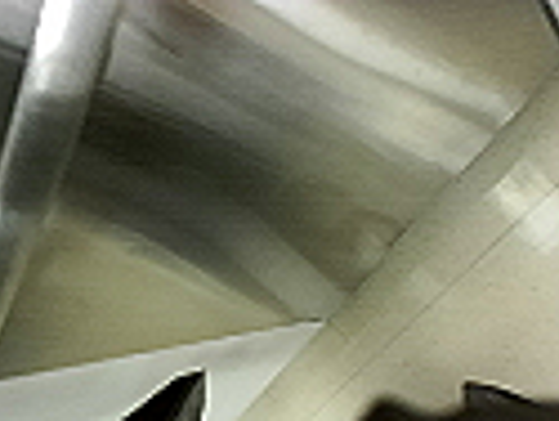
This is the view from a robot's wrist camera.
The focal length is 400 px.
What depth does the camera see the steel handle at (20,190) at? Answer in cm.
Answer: Approximately 22.1 cm.
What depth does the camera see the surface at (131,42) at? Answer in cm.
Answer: Approximately 22.0 cm.
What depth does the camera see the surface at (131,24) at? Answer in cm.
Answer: Approximately 21.5 cm.
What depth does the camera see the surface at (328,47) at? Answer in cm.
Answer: Approximately 30.7 cm.
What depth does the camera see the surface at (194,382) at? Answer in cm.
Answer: Approximately 11.0 cm.
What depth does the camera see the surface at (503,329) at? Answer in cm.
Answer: Approximately 74.1 cm.
